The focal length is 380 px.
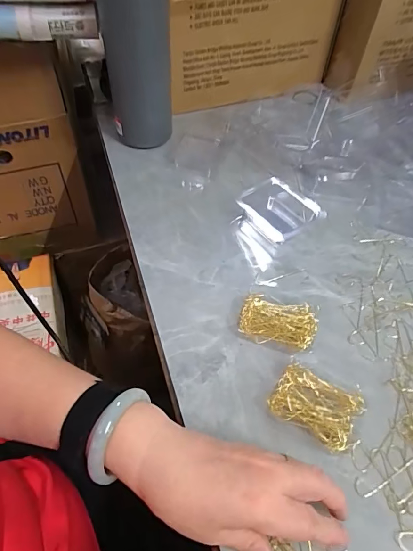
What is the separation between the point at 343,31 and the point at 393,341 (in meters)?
0.514

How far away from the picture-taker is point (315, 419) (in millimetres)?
314

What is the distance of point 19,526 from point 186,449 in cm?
16.1

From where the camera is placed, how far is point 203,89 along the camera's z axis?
621 mm

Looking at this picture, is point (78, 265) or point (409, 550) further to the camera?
point (78, 265)

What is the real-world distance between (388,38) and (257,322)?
50.8 centimetres

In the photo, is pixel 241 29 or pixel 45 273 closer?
pixel 241 29

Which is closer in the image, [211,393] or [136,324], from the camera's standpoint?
[211,393]

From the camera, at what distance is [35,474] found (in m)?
0.336

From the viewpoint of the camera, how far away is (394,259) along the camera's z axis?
0.449m

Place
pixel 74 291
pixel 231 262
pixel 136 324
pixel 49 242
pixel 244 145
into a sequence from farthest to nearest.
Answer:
pixel 74 291 > pixel 49 242 > pixel 136 324 > pixel 244 145 > pixel 231 262

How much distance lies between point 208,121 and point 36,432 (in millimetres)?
517

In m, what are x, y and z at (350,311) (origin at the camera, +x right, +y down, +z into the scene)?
(0.149, 0.039, 0.400)

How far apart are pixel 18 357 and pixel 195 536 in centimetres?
18.2

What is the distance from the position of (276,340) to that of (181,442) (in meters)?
0.153

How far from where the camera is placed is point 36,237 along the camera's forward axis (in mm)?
811

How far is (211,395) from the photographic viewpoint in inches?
13.19

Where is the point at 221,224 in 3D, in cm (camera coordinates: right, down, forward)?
(1.7, -6.2, 47.5)

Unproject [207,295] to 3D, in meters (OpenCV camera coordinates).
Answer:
(0.000, 0.023, 0.407)

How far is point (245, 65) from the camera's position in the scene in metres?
0.616

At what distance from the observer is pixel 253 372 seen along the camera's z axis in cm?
35.1

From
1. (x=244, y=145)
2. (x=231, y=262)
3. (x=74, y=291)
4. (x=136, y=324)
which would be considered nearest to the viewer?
(x=231, y=262)

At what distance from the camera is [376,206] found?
0.503 m
